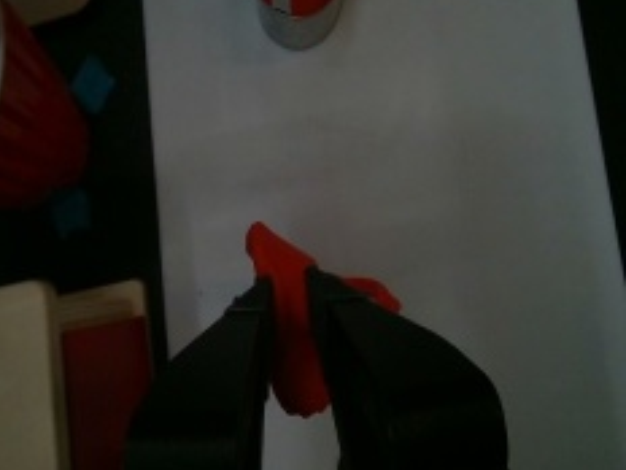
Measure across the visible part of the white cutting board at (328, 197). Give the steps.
Physical size ≈ 29.3 cm
Edges: (161, 209), (602, 179)
Size in the image = √((602 − 161)² + (209 − 179)²) = 442 px
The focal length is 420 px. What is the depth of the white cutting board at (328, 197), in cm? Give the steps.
Distance = focal length × physical size / size in the image = 420 × 29.3 / 442 = 27.8 cm
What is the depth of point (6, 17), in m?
0.198
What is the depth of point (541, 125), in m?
0.277
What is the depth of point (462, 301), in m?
0.269
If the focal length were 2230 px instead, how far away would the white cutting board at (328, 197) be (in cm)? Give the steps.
Distance = focal length × physical size / size in the image = 2230 × 29.3 / 442 = 147.8 cm
